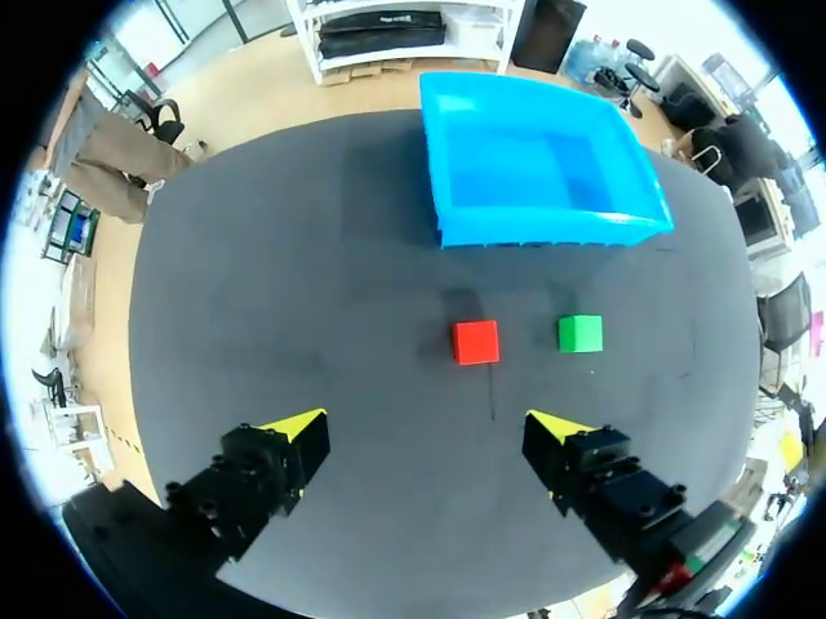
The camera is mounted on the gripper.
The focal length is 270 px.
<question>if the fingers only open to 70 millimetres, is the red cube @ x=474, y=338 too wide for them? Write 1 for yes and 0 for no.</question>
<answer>0</answer>
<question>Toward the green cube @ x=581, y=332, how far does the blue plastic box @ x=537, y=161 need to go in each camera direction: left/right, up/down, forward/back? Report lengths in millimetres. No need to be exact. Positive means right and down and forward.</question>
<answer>(+6, +177, -46)</answer>
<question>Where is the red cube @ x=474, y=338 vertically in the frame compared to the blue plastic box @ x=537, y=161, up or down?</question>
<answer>down</answer>
